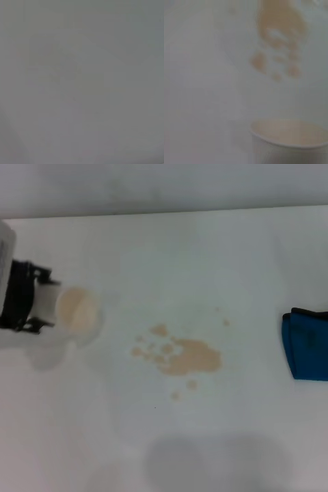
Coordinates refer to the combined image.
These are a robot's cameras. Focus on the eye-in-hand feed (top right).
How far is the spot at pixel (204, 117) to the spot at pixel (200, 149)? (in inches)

My estimate is 2.0 in.

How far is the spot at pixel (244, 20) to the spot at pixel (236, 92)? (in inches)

My estimate is 4.9 in.

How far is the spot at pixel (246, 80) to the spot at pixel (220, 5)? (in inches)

My estimate is 6.4 in.

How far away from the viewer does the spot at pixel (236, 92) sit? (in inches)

It's 12.7 in away.

